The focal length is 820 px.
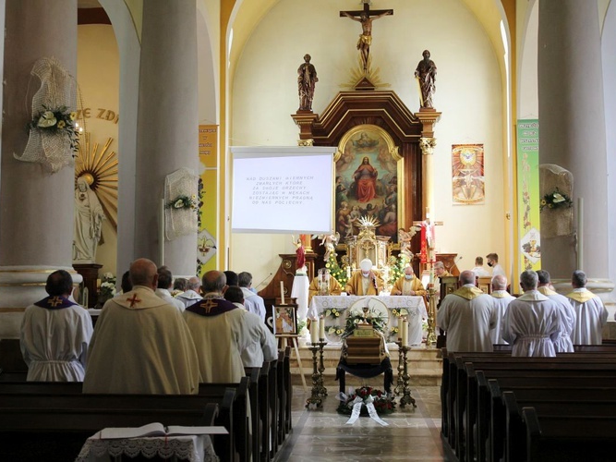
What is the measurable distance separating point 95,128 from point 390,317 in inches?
287

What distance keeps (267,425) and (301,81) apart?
41.8 ft

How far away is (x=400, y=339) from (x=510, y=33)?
30.0ft

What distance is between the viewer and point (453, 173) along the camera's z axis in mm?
18975

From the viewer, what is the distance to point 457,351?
8478 mm

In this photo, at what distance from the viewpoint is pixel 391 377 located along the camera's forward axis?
10.0 meters

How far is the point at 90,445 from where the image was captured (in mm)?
3498

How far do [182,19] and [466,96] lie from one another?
1009 centimetres

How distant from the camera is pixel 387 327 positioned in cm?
1387

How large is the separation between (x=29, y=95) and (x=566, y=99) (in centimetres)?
605

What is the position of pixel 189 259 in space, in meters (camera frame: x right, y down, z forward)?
(-1.52, 0.36, 10.50)

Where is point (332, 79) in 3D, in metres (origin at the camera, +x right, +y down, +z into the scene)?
(0.59, -3.60, 19.43)

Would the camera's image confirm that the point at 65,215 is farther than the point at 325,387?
No

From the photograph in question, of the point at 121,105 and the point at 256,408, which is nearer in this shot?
the point at 256,408

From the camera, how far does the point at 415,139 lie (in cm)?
1866

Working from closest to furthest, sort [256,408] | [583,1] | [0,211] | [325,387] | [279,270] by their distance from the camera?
[256,408] < [0,211] < [583,1] < [325,387] < [279,270]

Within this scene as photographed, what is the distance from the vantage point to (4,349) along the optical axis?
6.49 metres

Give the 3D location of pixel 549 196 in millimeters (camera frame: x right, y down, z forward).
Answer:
(2793, -400, 9497)

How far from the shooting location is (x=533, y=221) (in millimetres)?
15692

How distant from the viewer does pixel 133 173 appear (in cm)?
1122

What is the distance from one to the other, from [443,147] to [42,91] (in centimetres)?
1332

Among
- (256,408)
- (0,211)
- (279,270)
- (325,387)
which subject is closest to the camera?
(256,408)

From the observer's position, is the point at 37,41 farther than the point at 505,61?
No
